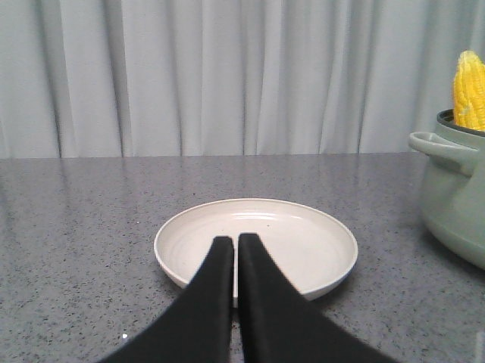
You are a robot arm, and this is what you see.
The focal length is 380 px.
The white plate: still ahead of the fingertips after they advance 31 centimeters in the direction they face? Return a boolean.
false
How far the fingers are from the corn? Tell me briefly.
Looks like 38.9 centimeters.
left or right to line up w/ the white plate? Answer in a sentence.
That's right.
